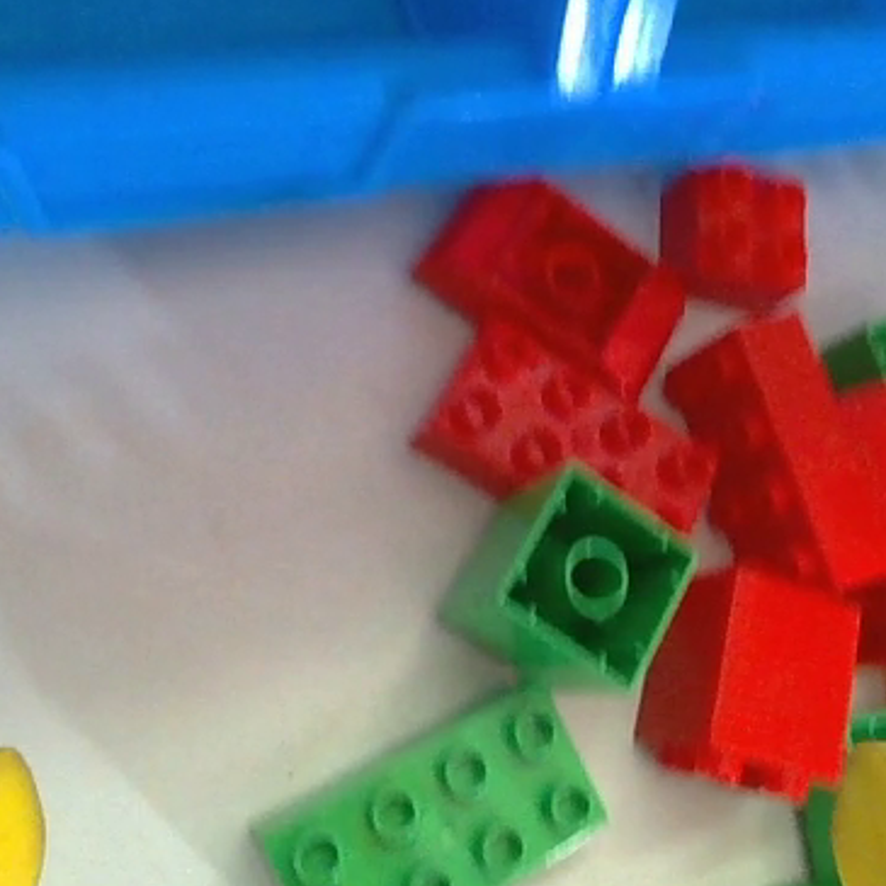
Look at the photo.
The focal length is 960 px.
Discarding the one that sits lower in the picture, which of the red lego near <746, 695> or the red studded plastic brick near <520, 253> is kept?
The red studded plastic brick.
If the photo were read like a map with north at the top, which of the red studded plastic brick near <520, 253> or the green lego near <450, 819> would be further south?
The green lego.
Along the camera's left-right direction, which way would the red lego near <746, 695> have to move to get farther from the green lego near <450, 819>: left or right?
Right.
Tap the red lego near <746, 695> on its right side, camera view. Does the red lego near <746, 695> end up closer or farther, relative to the red studded plastic brick near <520, 253>?
Closer.
